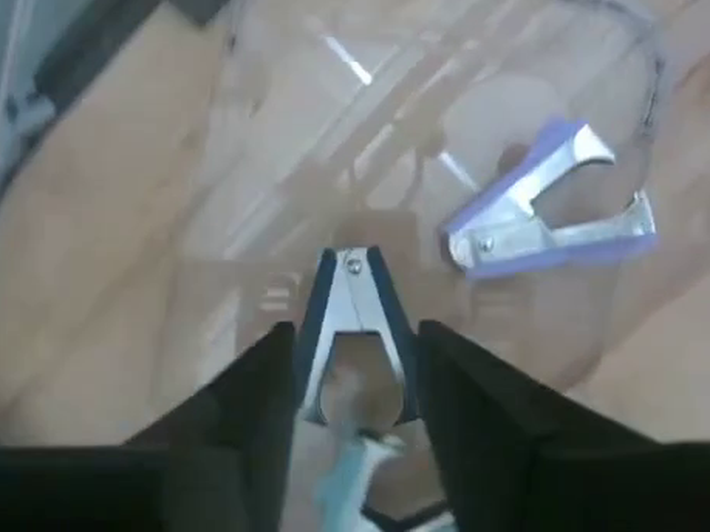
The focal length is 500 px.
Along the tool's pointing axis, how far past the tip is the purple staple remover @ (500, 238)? The purple staple remover @ (500, 238): 4.8 cm.
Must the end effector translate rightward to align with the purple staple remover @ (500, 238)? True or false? True.
